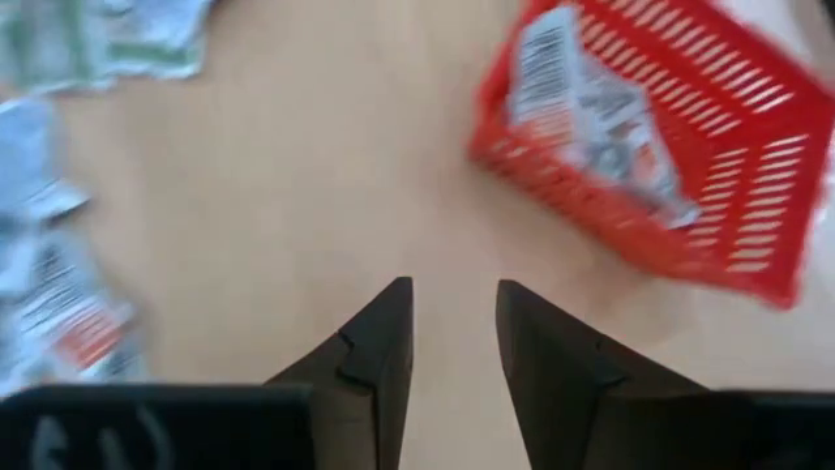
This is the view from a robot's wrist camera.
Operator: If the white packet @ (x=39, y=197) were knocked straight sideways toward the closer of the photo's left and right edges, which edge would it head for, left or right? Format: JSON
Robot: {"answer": "left"}
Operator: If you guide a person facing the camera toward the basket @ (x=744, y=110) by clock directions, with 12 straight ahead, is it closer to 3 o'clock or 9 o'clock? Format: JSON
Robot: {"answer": "9 o'clock"}
